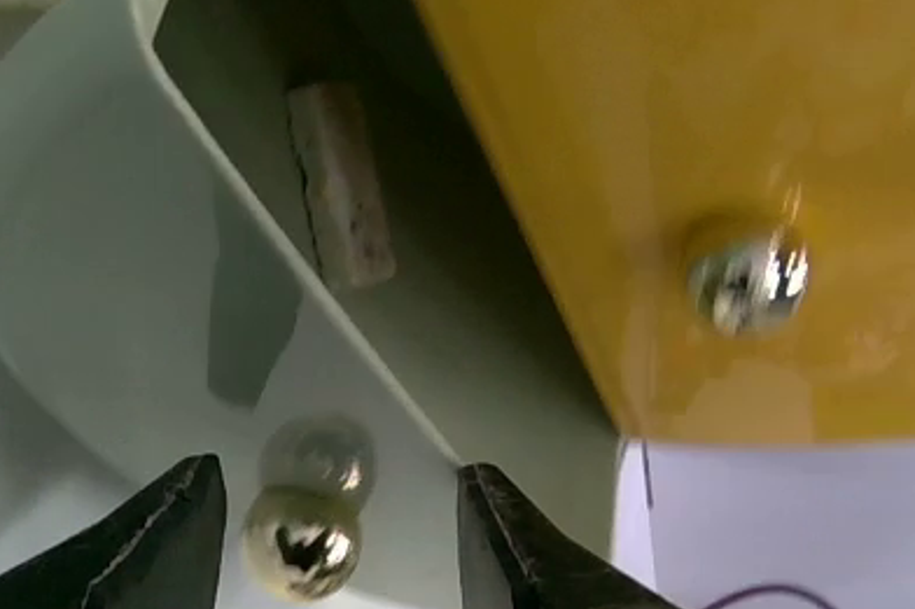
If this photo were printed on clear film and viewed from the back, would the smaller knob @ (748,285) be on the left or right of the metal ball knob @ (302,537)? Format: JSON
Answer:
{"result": "left"}
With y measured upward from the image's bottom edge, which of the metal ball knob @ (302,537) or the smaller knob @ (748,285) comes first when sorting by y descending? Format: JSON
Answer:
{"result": "the smaller knob"}
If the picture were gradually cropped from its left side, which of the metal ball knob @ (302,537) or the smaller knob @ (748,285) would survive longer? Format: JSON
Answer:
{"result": "the smaller knob"}
